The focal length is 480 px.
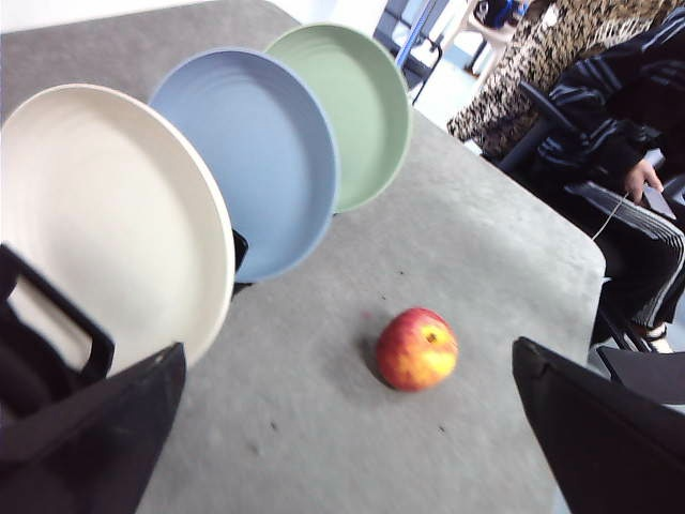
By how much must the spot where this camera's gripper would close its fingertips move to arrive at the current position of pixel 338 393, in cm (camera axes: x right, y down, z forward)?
(-1.1, 9.8, 31.6)

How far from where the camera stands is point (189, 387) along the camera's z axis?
0.40 metres

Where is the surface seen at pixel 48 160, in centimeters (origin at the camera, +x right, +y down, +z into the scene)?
(-21.7, -7.1, 35.2)

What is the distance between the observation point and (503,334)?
23.33 inches

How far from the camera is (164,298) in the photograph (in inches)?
13.69

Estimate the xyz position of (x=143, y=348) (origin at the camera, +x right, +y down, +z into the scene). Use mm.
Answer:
(-148, 65, 351)

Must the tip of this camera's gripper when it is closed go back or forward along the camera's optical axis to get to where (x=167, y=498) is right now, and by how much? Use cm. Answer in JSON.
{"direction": "forward", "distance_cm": 20.7}

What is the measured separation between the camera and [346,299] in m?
0.53

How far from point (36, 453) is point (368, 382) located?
1.335 ft

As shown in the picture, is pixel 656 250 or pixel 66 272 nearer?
pixel 66 272

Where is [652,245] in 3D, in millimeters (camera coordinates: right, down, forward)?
(916, -37, 1482)

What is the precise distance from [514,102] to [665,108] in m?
0.43

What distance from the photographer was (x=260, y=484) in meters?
0.37

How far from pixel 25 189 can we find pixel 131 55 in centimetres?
36.2

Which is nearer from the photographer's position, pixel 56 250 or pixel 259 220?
pixel 56 250

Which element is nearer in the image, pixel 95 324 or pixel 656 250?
pixel 95 324

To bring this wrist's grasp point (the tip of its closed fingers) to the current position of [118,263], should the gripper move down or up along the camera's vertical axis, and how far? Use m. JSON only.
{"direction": "up", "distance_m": 0.023}

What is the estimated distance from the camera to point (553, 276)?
0.72 meters

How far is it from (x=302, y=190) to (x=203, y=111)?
118 millimetres

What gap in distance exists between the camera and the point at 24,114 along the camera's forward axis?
333 mm

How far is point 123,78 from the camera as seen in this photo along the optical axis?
0.61 meters

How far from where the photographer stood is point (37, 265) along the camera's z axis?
364 millimetres

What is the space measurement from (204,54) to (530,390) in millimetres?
403

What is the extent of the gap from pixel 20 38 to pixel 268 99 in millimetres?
373

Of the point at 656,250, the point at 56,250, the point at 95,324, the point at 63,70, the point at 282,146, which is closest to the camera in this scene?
the point at 95,324

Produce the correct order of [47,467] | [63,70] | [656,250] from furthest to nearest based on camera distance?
[656,250] > [63,70] > [47,467]

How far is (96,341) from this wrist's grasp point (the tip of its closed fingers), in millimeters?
254
